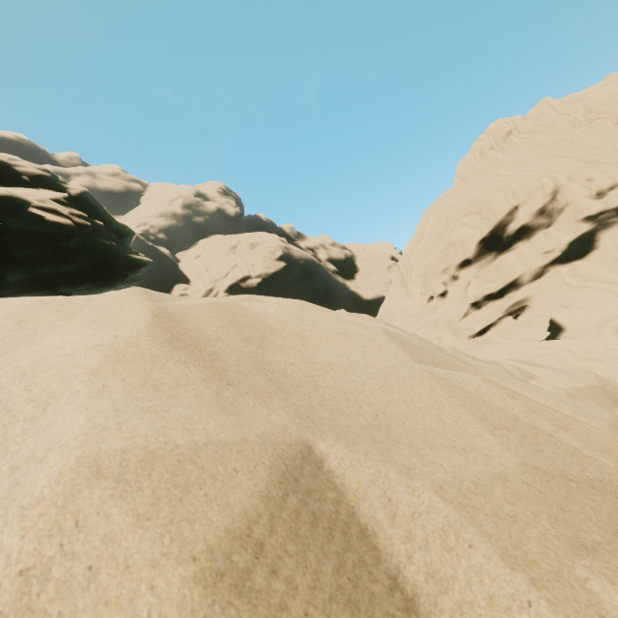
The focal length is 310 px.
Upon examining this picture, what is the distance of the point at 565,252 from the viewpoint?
1057 inches

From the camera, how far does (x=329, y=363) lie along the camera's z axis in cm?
105

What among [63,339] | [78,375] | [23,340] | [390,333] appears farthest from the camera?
[390,333]

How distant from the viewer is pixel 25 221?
956cm

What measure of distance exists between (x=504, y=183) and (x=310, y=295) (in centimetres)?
4683

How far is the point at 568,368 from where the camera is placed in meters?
3.55

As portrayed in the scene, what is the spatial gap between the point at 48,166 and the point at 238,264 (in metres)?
54.8

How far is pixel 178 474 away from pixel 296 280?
67391 mm

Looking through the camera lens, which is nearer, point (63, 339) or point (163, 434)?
point (163, 434)

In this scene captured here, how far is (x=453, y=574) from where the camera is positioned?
455 mm

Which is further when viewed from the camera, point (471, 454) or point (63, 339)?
point (63, 339)

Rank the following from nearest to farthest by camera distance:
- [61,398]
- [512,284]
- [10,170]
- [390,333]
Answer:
[61,398]
[390,333]
[10,170]
[512,284]

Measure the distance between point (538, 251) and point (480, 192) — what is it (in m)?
7.69

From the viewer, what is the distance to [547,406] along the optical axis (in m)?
1.26

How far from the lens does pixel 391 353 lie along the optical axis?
4.20 ft

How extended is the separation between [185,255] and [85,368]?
71360 millimetres

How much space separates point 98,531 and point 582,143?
4624 centimetres

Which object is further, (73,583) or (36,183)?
(36,183)

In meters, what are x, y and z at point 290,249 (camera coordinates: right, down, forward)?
(-4.27, -13.45, 70.00)

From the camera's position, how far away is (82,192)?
49.9ft

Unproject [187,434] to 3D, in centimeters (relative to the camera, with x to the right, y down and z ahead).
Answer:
(-22, 22, 55)

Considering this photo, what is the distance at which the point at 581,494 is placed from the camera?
738mm

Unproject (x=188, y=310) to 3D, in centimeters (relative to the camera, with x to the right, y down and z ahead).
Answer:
(-50, 1, 127)
